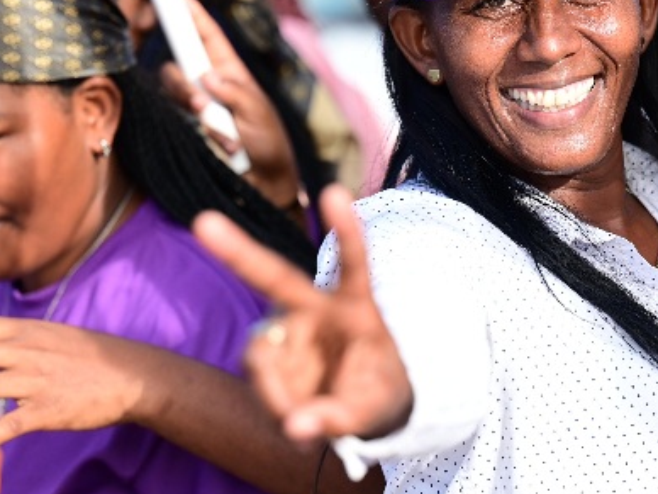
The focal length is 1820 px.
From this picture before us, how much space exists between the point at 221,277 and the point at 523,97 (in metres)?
0.66

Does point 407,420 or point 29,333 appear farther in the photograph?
point 29,333

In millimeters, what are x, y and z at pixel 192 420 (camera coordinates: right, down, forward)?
(-170, 215, 2283)

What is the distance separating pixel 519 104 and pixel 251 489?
682mm

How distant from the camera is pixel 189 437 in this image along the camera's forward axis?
2.29m

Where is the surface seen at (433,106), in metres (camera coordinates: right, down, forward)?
(0.12, -0.16, 2.12)

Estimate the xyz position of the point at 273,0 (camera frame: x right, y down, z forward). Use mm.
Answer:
(-120, -534, 3954)

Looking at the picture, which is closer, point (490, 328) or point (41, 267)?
point (490, 328)

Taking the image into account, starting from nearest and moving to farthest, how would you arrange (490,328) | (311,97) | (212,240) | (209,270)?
(212,240) → (490,328) → (209,270) → (311,97)

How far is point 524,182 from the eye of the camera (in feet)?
6.89

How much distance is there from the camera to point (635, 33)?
208cm

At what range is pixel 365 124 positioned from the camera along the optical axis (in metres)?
3.70

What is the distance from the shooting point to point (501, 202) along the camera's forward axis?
2.02 m

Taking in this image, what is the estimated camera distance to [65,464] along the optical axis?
95.9 inches

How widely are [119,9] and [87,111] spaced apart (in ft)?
0.59

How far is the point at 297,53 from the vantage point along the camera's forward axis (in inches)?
137

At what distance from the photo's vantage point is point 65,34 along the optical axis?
2.58 meters

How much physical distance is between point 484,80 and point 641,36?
24cm

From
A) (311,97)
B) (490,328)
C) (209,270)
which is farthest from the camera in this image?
(311,97)

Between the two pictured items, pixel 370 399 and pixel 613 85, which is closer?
pixel 370 399

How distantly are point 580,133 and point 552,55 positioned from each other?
10cm

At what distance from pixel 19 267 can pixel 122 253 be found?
0.48 ft

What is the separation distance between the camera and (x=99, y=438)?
2410 millimetres
